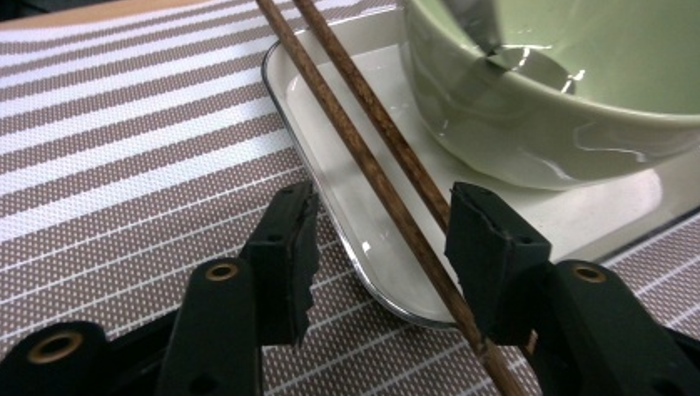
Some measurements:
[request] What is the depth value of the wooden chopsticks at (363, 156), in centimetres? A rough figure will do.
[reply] 13 cm.
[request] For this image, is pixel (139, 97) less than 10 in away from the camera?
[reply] Yes.
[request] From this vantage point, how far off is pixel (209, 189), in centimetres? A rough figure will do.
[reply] 15 cm.
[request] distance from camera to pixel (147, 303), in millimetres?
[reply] 122 mm.
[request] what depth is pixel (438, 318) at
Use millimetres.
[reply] 106 mm.
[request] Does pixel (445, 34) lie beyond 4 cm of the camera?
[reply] Yes.
